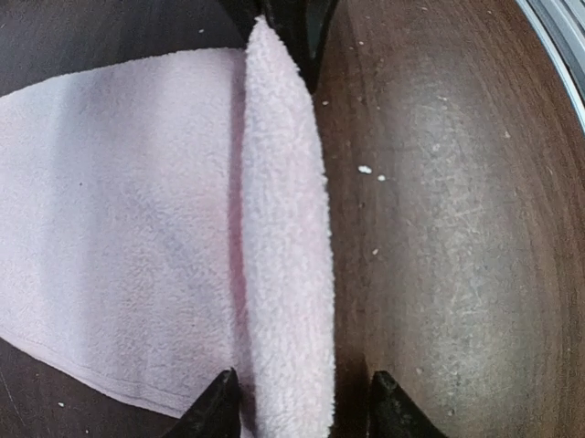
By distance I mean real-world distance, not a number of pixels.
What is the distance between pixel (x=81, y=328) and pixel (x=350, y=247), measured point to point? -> 128 mm
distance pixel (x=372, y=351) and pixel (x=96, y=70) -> 218 mm
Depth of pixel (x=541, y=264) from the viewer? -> 100 mm
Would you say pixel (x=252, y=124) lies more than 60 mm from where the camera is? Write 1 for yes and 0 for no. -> 1
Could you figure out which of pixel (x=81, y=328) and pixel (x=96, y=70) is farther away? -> pixel (x=96, y=70)
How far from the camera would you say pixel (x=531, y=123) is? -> 112 mm
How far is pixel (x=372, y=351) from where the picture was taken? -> 103 mm
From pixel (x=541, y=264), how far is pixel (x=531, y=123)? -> 66 mm
